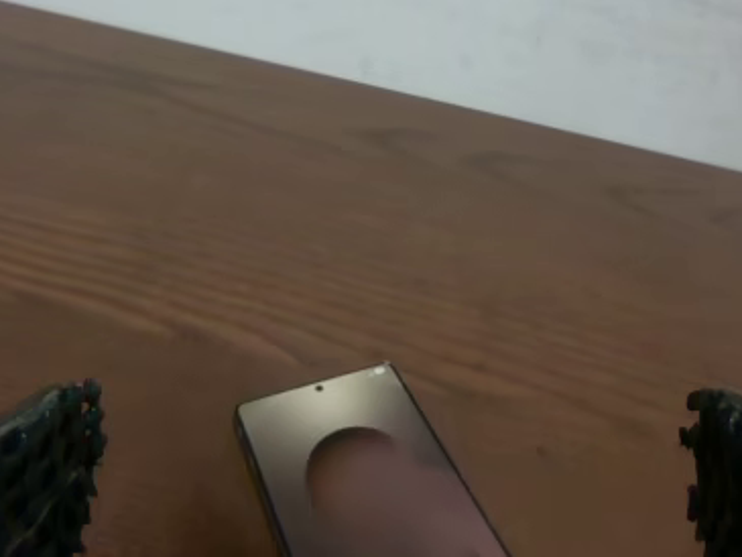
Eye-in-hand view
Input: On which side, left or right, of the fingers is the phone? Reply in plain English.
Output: Relative to the gripper, the phone is on the left.
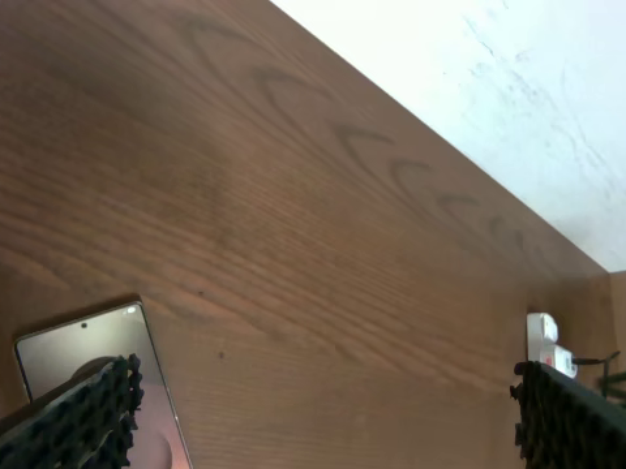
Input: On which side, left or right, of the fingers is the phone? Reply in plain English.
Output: Relative to the gripper, the phone is on the left.
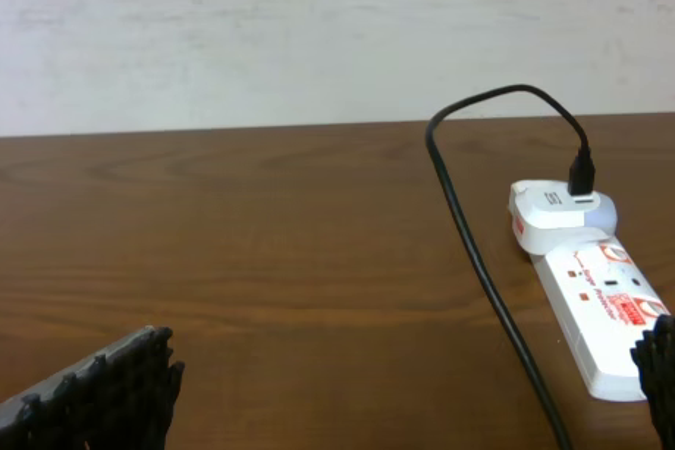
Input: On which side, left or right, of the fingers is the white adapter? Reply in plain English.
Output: Relative to the gripper, the white adapter is on the right.
